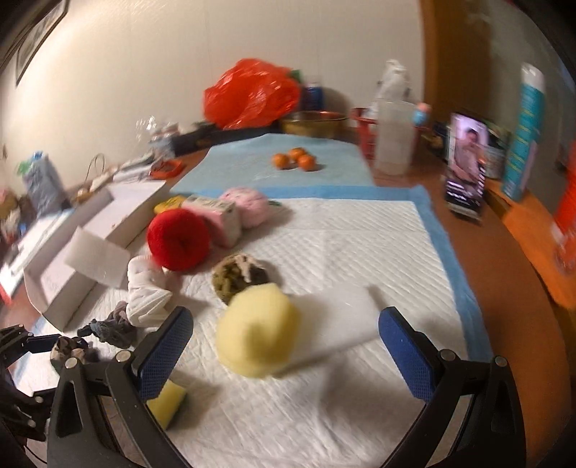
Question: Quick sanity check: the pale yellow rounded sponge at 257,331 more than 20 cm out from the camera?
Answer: no

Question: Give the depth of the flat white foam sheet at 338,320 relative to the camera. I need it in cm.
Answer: 15.3 cm

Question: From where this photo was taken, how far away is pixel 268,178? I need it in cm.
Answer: 39.5 cm

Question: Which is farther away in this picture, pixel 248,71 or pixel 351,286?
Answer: pixel 248,71

